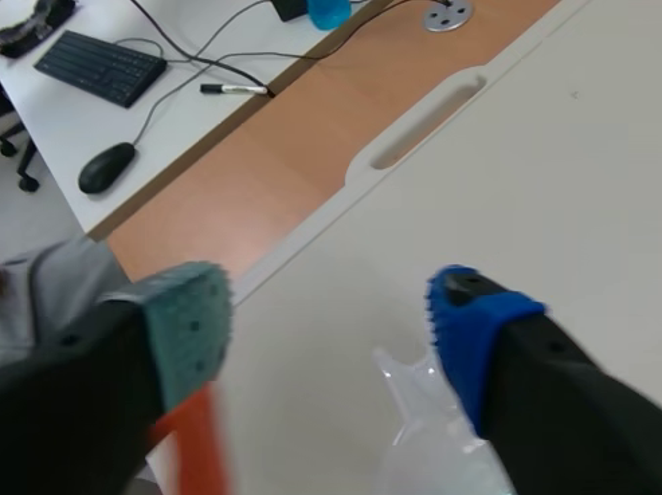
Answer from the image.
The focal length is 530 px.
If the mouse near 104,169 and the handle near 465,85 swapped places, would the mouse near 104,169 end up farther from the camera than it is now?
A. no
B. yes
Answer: A
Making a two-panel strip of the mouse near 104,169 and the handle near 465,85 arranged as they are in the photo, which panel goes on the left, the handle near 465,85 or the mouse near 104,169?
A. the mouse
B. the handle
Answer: A
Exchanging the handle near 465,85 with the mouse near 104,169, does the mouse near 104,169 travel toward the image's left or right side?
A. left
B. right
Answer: B
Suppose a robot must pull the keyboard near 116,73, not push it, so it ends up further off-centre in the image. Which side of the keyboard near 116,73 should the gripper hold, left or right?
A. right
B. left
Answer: B
